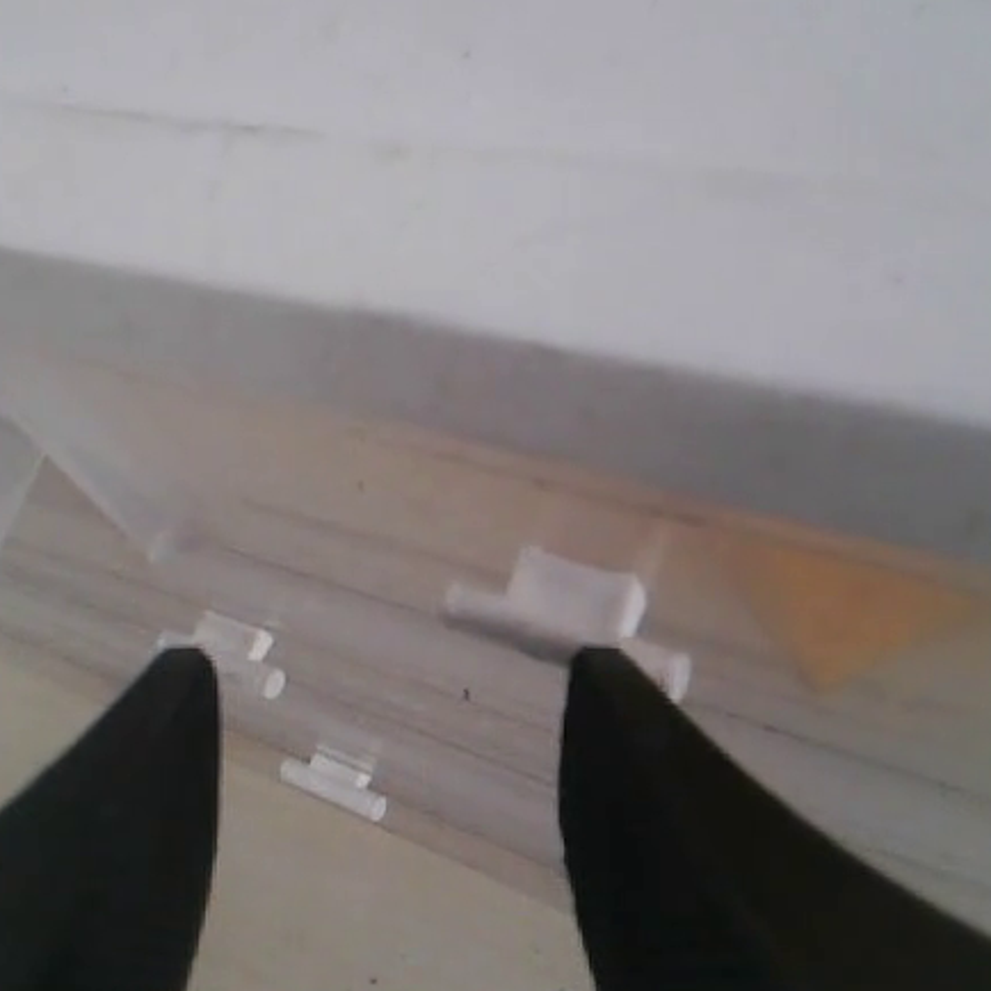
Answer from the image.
Q1. With respect to the gripper, is the white tab handle at pixel <565, 599> located on the left or on the right?
(A) right (B) left
A1. (A) right

Q2. The white tab handle at pixel <565, 599> relative to the end effector axis, up/down, as seen from the wrist camera?
A2. up 0.7 centimeters

Q3. How far in front of the end effector tip, along its axis, is the white tab handle at pixel <565, 599>?
A3. 1.4 centimeters

